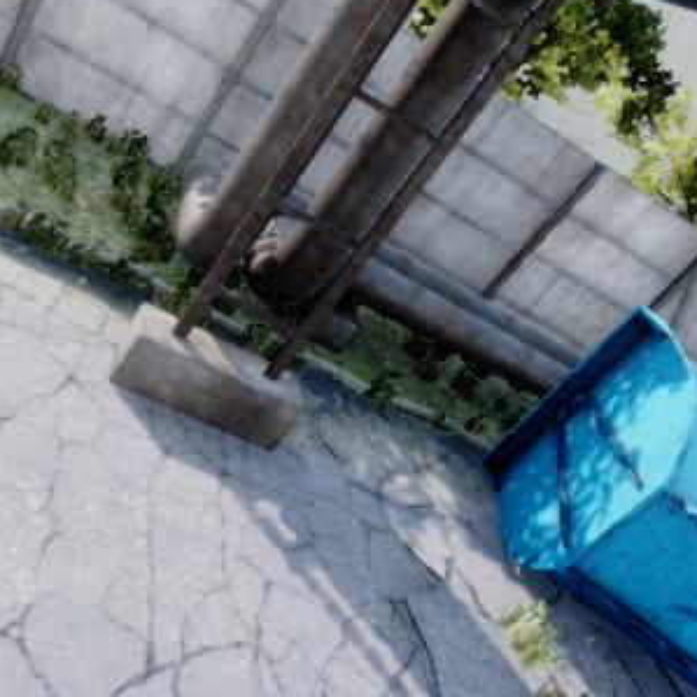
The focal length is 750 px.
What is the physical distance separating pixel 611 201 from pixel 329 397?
6.79 metres

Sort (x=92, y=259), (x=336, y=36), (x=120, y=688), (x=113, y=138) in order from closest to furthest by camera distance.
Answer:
(x=120, y=688), (x=336, y=36), (x=92, y=259), (x=113, y=138)

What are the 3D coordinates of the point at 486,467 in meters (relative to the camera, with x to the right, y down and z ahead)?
(1.67, 1.47, 9.83)

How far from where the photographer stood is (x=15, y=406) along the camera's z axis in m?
5.66

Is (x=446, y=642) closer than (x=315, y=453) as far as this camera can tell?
Yes

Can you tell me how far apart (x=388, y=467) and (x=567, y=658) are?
8.27 feet

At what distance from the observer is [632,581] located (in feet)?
25.4

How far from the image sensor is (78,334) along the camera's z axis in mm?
6863

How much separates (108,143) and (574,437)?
7.48 m

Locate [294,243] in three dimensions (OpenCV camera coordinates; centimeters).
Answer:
(-54, -103, 714)

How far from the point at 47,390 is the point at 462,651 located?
13.8ft

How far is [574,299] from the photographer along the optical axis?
46.0 ft

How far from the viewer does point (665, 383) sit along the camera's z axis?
7.95 m

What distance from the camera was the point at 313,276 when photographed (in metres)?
7.23

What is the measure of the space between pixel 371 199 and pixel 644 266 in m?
8.56

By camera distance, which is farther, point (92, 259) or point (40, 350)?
point (92, 259)

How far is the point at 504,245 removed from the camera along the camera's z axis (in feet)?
42.8

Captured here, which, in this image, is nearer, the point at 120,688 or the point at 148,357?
the point at 120,688

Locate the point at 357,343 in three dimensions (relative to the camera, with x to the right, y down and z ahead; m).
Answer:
(0.08, -0.10, 10.79)

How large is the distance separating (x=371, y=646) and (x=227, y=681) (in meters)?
1.53

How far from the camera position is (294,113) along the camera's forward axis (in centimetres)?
630

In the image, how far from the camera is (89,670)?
447cm

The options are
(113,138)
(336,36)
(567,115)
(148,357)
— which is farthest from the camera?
(567,115)
